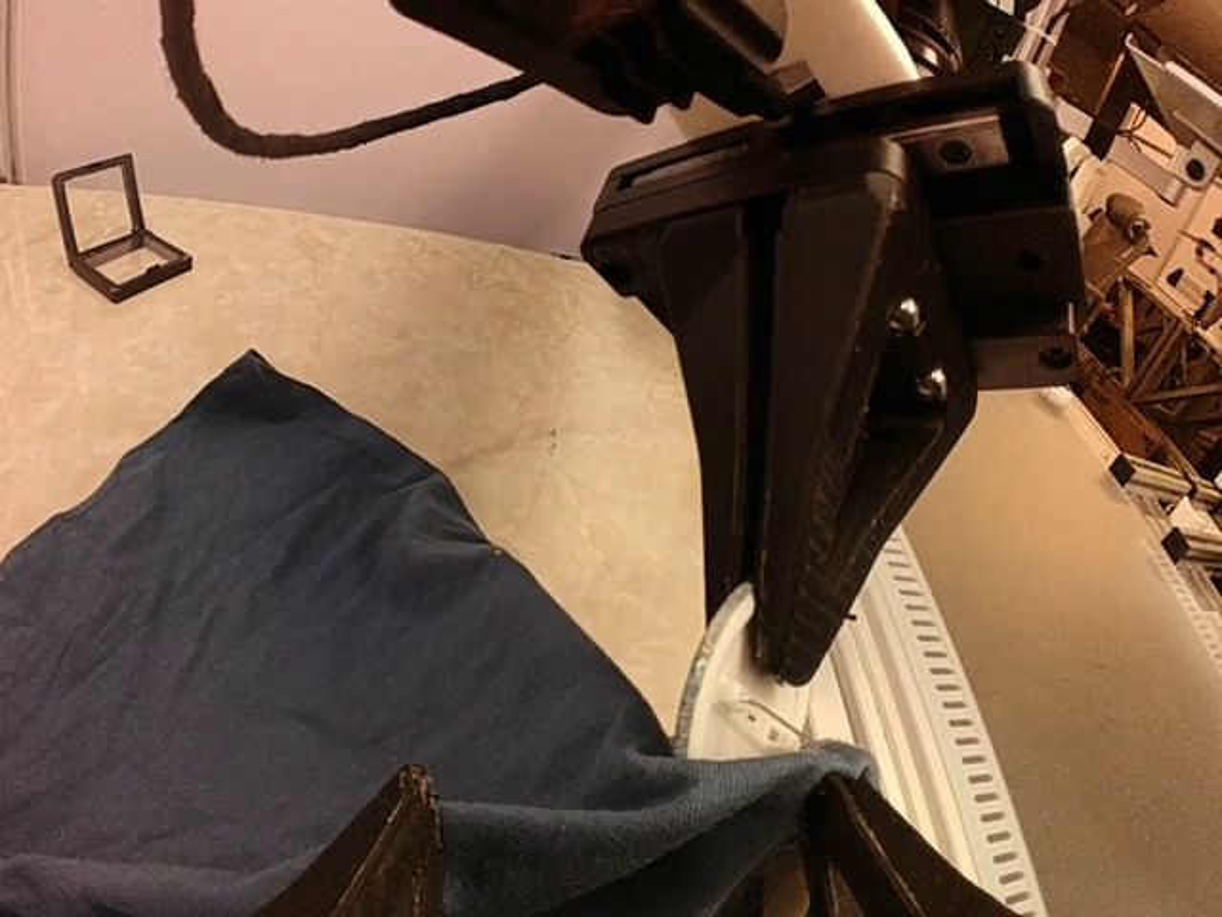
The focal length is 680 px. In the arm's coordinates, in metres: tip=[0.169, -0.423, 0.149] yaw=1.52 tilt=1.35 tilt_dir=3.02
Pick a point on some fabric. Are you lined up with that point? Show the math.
Fabric: pixel (277, 619)
Going straight down, the gripper lands at: (621, 794)
Offset right in the picture ~ -0.104 m
Offset up in the picture ~ 0.106 m
Picture right, in the arm's axes = (cos(yaw), sin(yaw)) = (cos(1.52), sin(1.52)) = (0.051, 0.999)
Picture up, in the arm's axes = (-sin(yaw), cos(yaw)) = (-0.999, 0.051)
Move = offset right * picture right + offset up * picture up = -0.104 * (0.051, 0.999) + 0.106 * (-0.999, 0.051) = (-0.111, -0.098) m
New position = tip + move = (0.169, -0.423) + (-0.111, -0.098) = (0.058, -0.521) m
Distance to move = sqrt((-0.111)**2 + (-0.098)**2) = 0.148 m
Lined up (within 0.02 m)? 0.148 >= 0.02, so no
